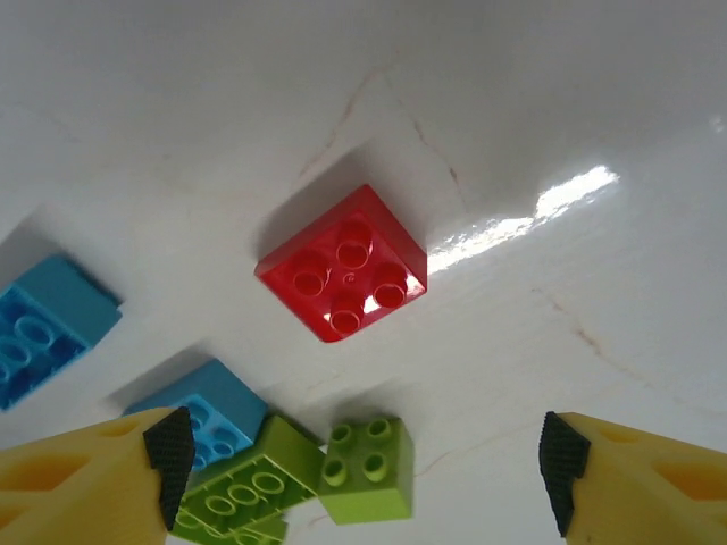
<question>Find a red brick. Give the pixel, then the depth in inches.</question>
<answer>(342,263), 4.7 inches</answer>
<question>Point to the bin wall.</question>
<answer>no bin wall visible</answer>
